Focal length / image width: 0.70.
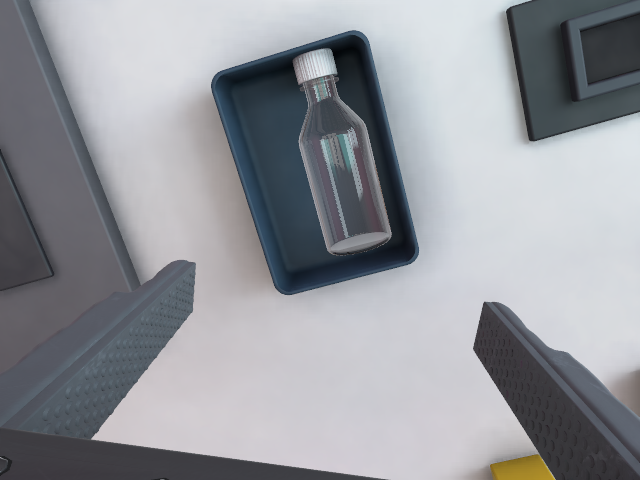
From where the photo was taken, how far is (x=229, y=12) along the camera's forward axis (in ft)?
1.018

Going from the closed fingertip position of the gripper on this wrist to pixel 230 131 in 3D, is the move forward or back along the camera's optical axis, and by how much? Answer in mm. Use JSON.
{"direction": "forward", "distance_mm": 82}

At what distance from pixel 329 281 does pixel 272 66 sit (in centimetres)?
14.6

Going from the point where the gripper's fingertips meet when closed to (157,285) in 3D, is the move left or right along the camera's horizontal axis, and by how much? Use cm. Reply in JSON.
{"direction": "left", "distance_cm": 6.7}

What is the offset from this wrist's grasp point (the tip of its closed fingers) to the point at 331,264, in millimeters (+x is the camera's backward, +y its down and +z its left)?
(-136, -12, -1)

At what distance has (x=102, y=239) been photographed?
0.332 meters

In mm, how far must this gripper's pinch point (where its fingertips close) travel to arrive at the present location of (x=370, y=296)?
153

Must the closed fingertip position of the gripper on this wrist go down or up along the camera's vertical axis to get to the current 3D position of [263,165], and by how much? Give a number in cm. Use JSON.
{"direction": "up", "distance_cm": 8.4}

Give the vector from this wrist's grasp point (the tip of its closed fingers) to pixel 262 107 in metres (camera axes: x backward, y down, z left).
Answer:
(-0.115, -0.124, 0.048)

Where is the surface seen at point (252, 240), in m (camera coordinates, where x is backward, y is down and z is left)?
(-0.347, 0.000, 0.052)

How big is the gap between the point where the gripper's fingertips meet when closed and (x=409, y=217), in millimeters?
111

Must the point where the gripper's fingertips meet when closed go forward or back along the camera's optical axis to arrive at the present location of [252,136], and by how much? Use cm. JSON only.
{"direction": "forward", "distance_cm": 12.0}

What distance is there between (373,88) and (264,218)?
0.373ft

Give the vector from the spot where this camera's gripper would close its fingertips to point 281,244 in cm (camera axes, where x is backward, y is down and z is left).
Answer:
(-13.7, -2.7, 3.6)

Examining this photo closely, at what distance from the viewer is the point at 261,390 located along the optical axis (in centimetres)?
37.7

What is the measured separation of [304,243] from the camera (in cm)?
34.3

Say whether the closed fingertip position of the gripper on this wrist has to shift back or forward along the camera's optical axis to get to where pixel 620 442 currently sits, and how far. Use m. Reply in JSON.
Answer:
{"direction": "back", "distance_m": 0.095}

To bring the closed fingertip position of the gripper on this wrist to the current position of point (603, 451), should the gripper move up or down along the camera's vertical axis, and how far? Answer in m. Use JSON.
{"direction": "down", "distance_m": 0.022}

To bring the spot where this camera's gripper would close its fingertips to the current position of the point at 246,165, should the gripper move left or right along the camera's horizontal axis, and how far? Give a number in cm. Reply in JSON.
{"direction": "left", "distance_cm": 5.7}

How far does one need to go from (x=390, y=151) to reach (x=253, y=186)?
0.096m
